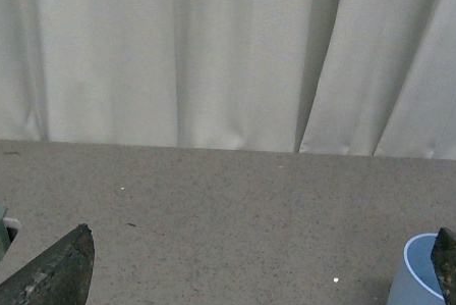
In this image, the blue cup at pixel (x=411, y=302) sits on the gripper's right.
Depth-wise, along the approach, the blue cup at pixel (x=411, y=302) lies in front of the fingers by 0.16 m.
